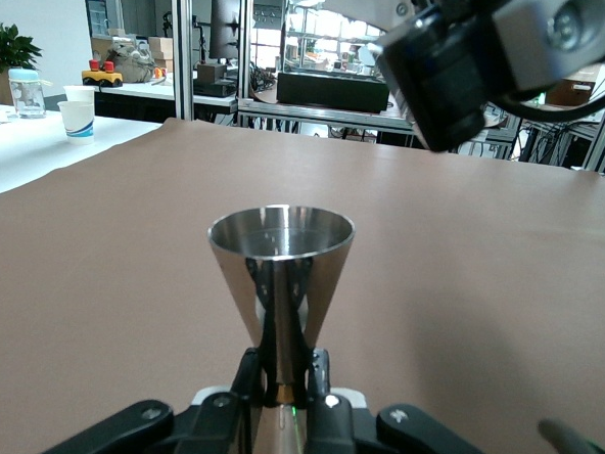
Question: The spot at pixel column 30, row 90 is how far from the camera in centimeters? Return JSON.
Answer: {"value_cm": 107.3}

Question: The spot at pixel column 291, row 293 is how far from the camera in centimeters? Return JSON.
Answer: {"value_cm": 11.7}

Question: The spot at pixel column 501, row 358 is how far from the camera in centimeters? Return JSON.
Answer: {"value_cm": 34.7}

Question: The spot at pixel column 474, row 326 is how far from the camera in centimeters? Return JSON.
Answer: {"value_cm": 38.7}

Question: The spot at pixel column 561, row 363 is how far from the camera in centimeters? Return JSON.
Answer: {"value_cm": 34.8}

Question: The spot at pixel column 127, row 49 is how far from the camera in centimeters? Return JSON.
Answer: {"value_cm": 190.1}

Question: What's the range from the camera to the spot at pixel column 94, row 78 in centimeters? Return JSON.
Answer: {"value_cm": 171.7}

